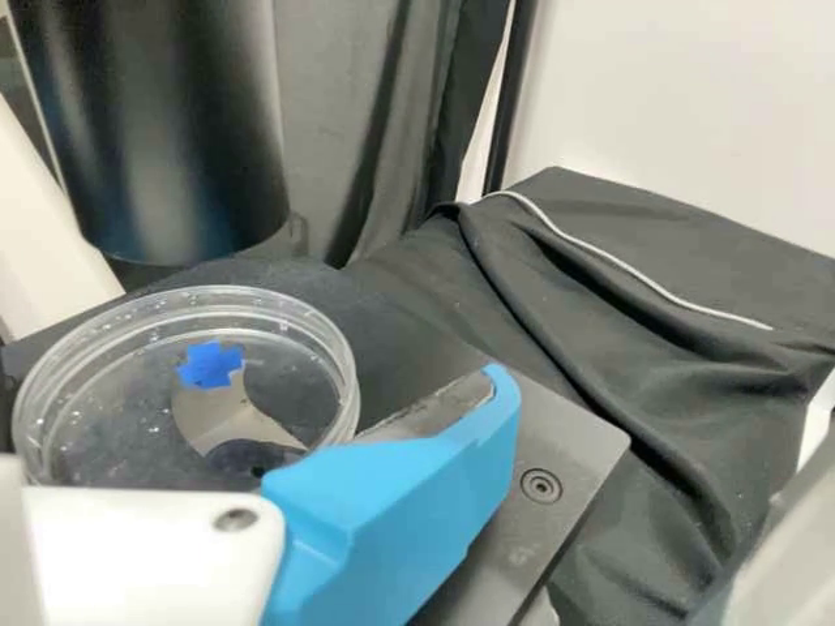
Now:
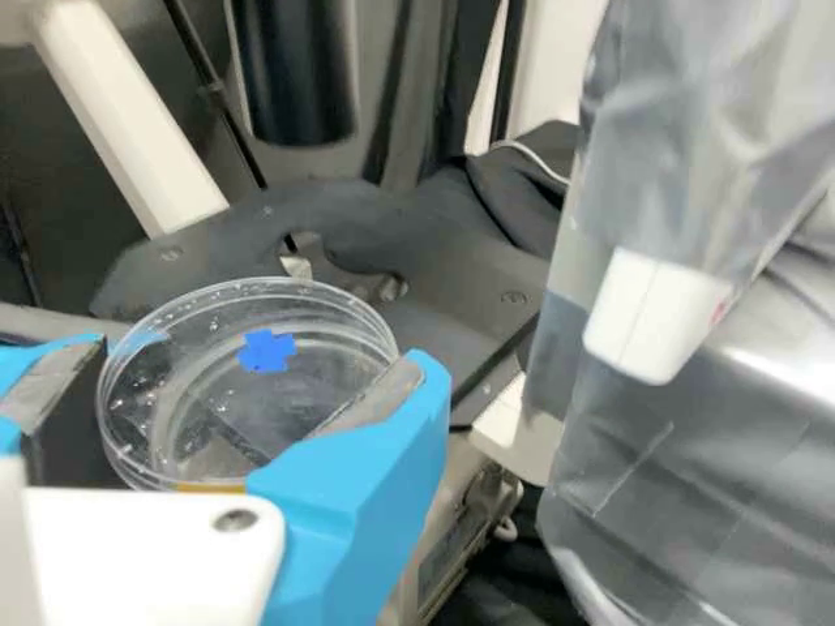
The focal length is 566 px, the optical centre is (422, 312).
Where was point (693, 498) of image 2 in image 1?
out of view
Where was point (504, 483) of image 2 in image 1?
out of view
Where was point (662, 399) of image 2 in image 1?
out of view
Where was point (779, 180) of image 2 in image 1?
out of view
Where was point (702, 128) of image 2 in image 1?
out of view
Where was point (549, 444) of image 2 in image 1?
out of view
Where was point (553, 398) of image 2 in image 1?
out of view
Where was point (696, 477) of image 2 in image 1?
out of view
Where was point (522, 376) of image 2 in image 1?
out of view
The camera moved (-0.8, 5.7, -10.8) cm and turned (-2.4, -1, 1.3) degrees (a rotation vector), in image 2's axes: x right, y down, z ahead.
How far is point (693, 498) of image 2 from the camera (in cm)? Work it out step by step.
Match in image 1: out of view, so can't triangulate
Estimated depth: about 15.1 cm
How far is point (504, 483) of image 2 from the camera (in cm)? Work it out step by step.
Match in image 1: out of view, so can't triangulate
Estimated depth: about 28.7 cm
